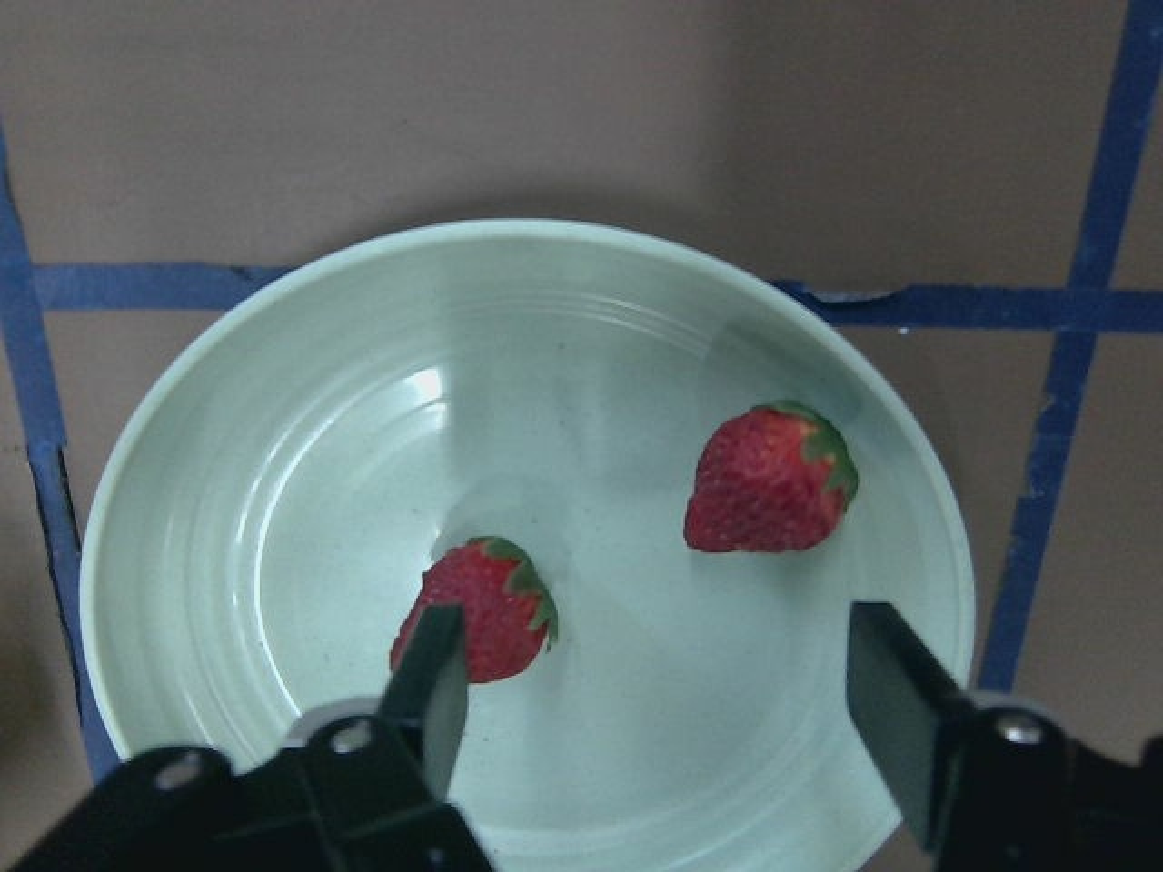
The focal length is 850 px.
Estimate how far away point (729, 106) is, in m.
0.175
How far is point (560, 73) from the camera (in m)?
0.172
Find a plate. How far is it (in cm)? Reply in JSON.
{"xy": [429, 389], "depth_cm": 18.6}
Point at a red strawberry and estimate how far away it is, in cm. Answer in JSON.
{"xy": [776, 480], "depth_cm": 17.0}
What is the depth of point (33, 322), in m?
0.187
